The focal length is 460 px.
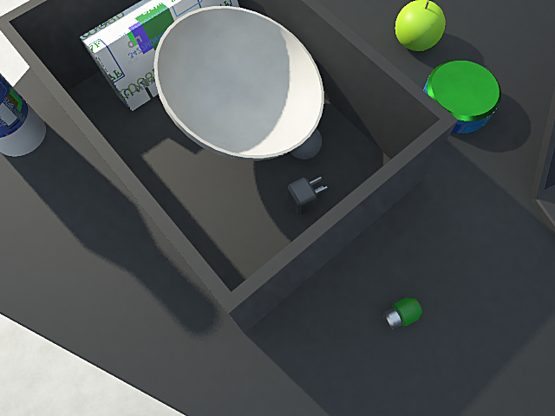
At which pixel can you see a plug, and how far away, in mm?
(402, 313), 437 mm

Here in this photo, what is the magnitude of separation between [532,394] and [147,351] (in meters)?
0.37

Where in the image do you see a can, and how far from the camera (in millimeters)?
(465, 93), 516 millimeters

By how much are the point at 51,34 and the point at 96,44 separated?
6.1cm

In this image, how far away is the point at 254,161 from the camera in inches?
20.77

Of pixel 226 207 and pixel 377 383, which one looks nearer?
pixel 377 383

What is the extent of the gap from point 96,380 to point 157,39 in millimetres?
948

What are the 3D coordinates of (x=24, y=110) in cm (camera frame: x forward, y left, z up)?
(51.2, 27.6, 10.7)

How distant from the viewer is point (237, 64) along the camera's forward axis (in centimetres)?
52.0

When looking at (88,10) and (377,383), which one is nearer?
(377,383)

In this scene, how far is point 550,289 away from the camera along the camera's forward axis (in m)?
0.46

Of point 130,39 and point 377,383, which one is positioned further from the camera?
point 130,39

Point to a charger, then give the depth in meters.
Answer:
[303,194], 0.475 meters

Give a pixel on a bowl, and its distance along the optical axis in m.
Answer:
(238, 83), 0.515 m

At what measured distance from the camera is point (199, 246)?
49.1cm

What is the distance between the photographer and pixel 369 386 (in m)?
0.43

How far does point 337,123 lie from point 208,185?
0.554 feet

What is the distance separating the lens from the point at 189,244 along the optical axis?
0.37 m

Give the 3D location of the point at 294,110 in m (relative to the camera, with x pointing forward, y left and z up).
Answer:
(0.511, -0.019, 0.109)

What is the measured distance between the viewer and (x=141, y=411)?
1.13 m

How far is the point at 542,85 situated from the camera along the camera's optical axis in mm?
559
